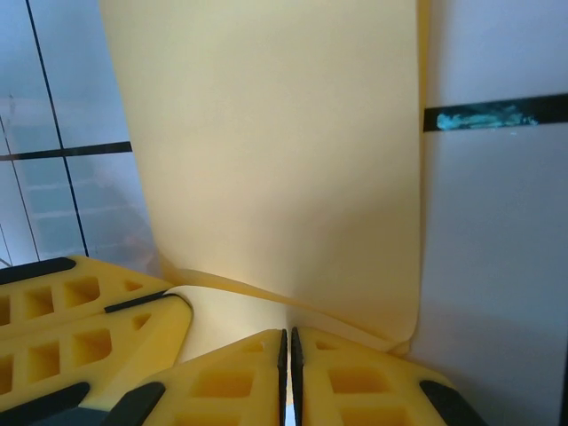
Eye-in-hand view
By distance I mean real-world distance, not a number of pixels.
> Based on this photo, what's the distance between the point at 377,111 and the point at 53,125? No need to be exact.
171 mm
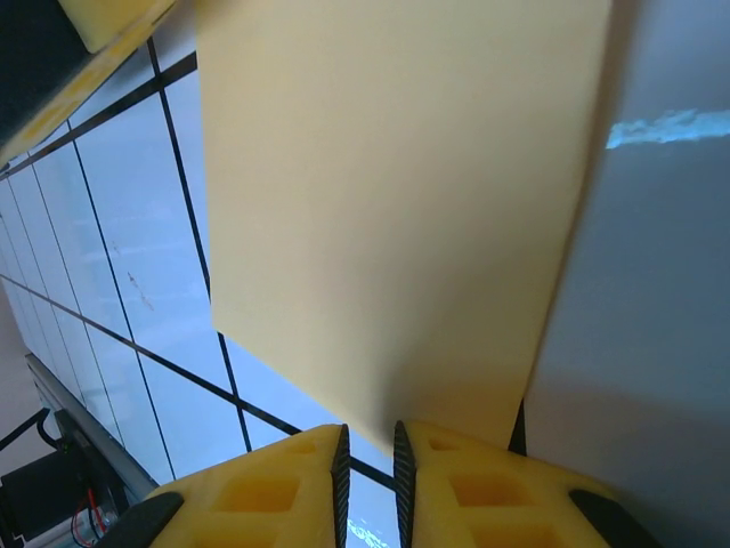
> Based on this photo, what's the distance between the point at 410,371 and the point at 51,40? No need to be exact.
80 mm
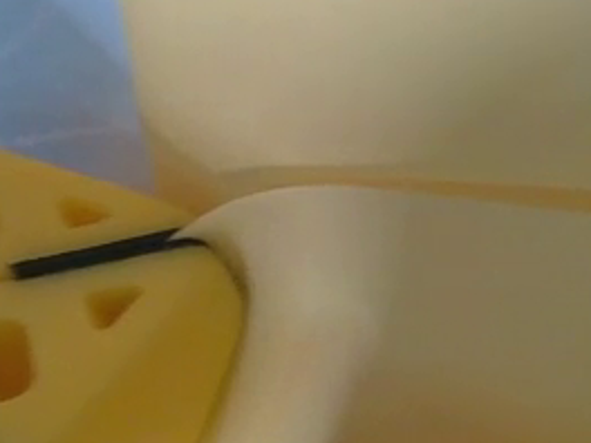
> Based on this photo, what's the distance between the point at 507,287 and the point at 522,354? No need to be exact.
6 mm
